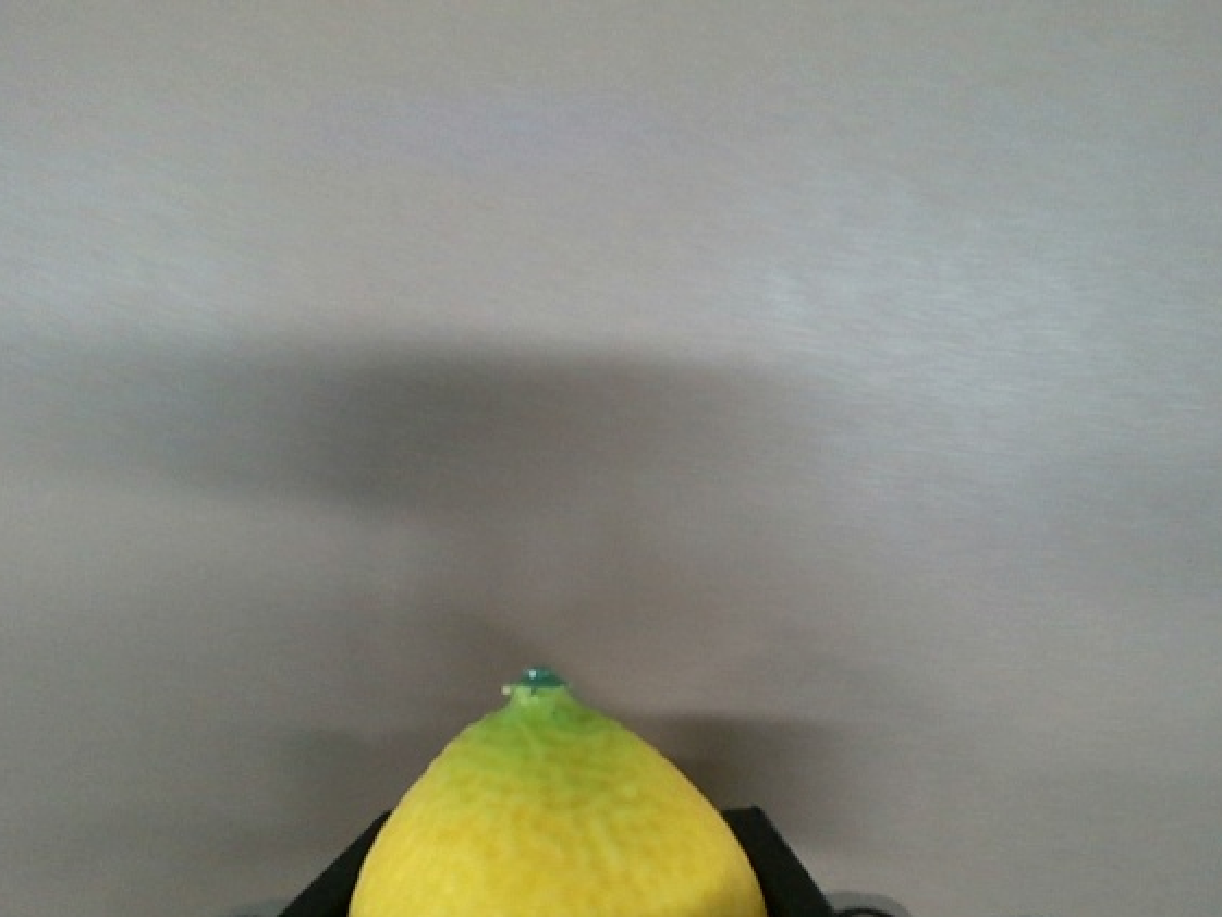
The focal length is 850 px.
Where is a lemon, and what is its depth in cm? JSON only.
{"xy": [554, 894], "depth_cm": 9.6}
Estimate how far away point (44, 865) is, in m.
0.200
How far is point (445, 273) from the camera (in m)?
0.172
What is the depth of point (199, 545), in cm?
18.5
